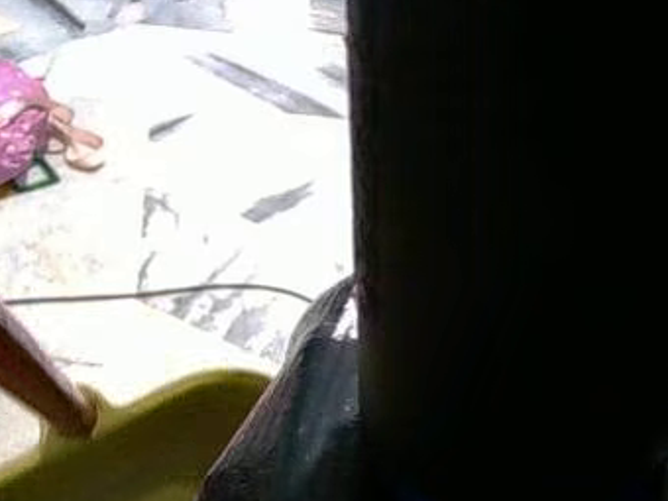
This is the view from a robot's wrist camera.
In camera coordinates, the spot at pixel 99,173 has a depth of 133.7 centimeters.
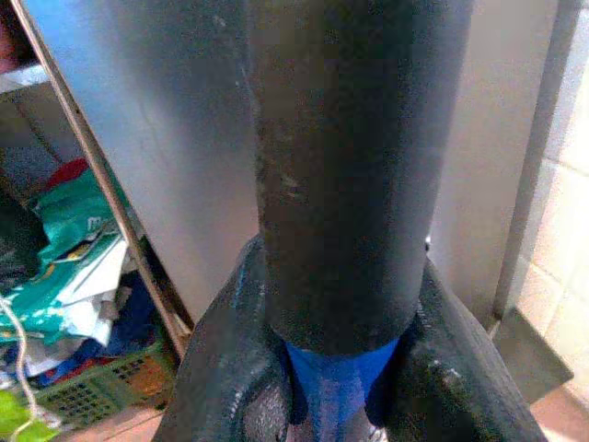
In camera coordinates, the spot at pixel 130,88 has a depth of 33.1 centimeters.
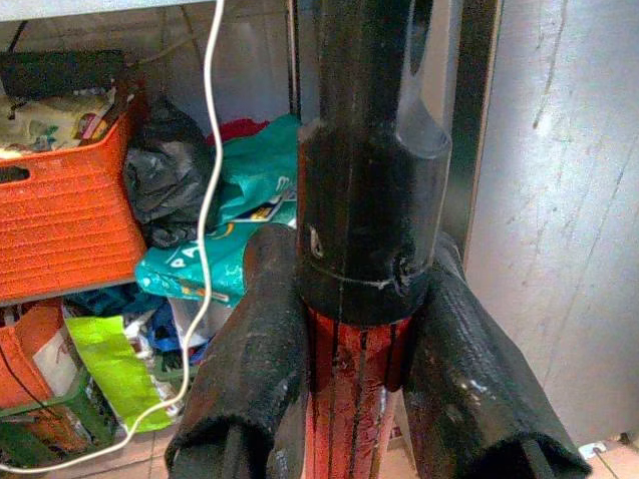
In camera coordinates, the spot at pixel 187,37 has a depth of 81.6 centimeters.
